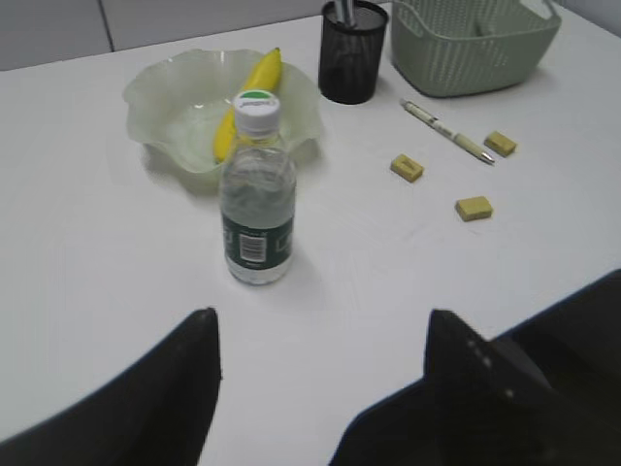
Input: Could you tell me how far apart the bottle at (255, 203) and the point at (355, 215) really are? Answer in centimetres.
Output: 16.4cm
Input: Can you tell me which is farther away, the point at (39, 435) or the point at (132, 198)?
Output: the point at (132, 198)
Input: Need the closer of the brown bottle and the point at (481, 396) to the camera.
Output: I don't see any brown bottle in this image.
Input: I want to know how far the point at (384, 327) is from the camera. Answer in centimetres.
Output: 39.9cm
